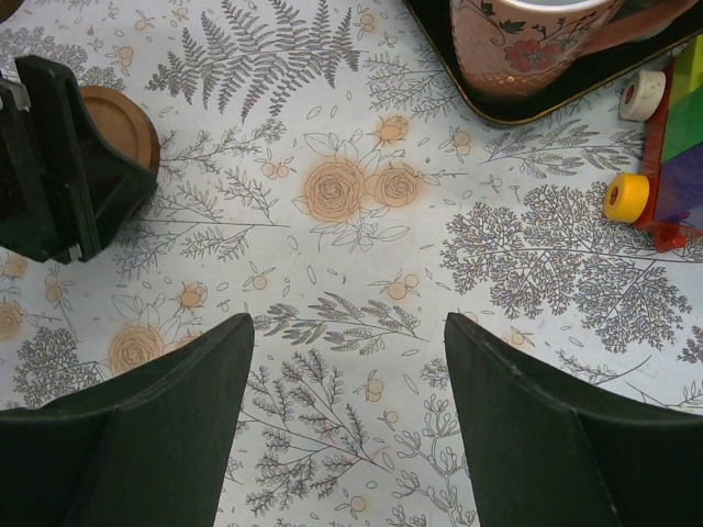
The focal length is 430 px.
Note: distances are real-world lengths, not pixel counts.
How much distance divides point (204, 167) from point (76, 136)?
0.343ft

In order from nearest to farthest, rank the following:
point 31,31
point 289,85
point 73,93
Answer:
point 73,93 < point 289,85 < point 31,31

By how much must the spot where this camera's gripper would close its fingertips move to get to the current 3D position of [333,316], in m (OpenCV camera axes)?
(-0.010, 0.011, 0.123)

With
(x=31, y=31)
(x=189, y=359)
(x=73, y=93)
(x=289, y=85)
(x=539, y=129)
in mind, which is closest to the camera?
(x=189, y=359)

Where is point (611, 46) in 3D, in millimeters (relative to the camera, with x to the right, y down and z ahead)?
(150, -128, 247)

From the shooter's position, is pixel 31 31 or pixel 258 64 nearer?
pixel 258 64

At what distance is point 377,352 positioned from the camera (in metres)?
0.265

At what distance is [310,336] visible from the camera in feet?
0.892

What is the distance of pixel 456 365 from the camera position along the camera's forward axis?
133 millimetres

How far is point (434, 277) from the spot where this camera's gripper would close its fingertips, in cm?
12.9

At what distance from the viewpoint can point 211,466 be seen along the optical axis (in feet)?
0.351

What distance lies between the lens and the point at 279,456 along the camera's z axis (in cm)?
26.5

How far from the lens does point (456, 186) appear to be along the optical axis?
0.893 ft

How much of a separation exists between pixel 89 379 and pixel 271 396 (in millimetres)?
128

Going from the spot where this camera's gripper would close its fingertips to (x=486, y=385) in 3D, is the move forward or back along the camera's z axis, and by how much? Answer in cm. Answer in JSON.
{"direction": "back", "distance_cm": 4.5}

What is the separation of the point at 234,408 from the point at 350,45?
259 mm

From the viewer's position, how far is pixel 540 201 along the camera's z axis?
26.4 cm

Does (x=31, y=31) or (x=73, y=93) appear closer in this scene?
(x=73, y=93)

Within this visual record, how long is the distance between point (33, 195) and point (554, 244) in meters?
0.276

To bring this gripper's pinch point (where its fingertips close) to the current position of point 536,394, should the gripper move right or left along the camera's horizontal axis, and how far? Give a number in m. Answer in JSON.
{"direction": "right", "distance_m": 0.035}

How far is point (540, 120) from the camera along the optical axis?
27.1 centimetres

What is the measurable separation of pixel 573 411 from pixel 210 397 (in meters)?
0.081

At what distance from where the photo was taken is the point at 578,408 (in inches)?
2.71

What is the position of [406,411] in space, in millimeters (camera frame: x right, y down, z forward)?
(33, 86, 258)

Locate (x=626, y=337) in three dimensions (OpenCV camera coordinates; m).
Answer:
(0.159, 0.040, 0.247)

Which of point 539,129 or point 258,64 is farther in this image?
point 258,64

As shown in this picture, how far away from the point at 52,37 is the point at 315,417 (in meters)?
0.348
